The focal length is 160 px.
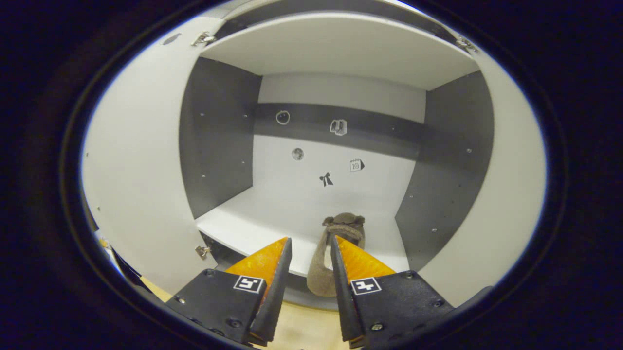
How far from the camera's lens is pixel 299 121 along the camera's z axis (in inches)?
15.59

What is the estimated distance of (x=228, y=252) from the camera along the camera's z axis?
1.314ft

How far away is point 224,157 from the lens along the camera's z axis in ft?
1.150

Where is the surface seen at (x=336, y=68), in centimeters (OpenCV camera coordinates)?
(5.8, -30.6, 28.5)

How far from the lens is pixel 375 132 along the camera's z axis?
0.352 meters

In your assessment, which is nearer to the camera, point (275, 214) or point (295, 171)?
point (275, 214)

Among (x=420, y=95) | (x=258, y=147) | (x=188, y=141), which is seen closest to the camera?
(x=188, y=141)

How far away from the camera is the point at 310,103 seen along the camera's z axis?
0.370 metres

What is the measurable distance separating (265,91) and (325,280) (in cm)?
52.4

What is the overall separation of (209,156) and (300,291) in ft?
1.507

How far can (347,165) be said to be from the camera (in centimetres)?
40.4

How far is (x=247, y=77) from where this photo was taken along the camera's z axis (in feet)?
1.025

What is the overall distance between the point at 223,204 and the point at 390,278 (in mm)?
429

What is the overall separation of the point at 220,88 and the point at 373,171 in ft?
1.481

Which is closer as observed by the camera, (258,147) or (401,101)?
(401,101)

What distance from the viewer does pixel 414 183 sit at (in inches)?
13.10

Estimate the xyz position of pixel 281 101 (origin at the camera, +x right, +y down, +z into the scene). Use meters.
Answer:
(-0.091, -0.251, 0.388)

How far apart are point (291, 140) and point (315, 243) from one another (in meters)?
0.310

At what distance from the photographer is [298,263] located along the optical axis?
0.239 meters

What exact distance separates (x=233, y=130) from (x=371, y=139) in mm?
357

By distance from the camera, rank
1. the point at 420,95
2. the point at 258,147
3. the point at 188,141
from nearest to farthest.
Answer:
the point at 188,141 < the point at 420,95 < the point at 258,147

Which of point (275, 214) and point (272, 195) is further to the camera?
point (272, 195)

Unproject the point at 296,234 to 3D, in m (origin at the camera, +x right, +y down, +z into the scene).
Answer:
(-0.036, 0.137, 0.318)
